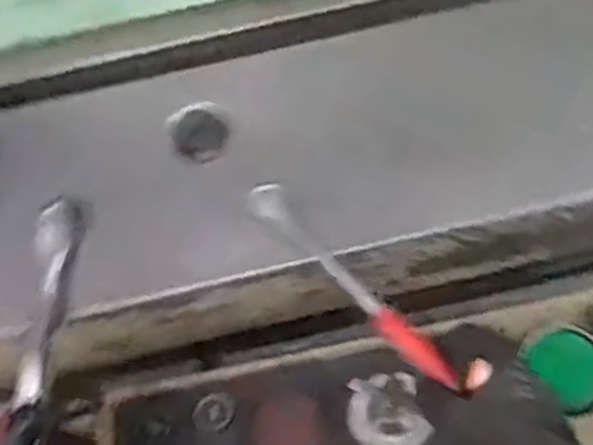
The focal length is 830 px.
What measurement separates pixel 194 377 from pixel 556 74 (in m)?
0.378

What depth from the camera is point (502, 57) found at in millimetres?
649

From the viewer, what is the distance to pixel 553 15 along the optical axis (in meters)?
0.642

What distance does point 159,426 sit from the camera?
66.7 cm

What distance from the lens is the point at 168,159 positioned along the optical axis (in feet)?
2.072

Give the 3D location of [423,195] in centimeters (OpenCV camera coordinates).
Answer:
(10.0, -2.1, 65.0)

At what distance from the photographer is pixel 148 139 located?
0.629 m

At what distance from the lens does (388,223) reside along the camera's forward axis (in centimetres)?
64.1

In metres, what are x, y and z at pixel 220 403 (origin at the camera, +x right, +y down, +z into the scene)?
(-0.059, 0.145, 0.669)

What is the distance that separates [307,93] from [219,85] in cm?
6.4

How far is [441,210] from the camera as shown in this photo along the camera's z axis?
25.53 inches

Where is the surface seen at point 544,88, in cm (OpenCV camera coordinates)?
(19.5, -10.6, 64.4)

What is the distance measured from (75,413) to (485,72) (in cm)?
39.1

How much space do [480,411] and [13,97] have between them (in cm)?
39.5

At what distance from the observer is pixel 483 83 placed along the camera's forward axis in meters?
0.650

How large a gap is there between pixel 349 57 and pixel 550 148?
0.560 ft

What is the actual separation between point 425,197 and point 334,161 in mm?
76

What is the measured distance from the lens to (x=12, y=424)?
1.740 ft
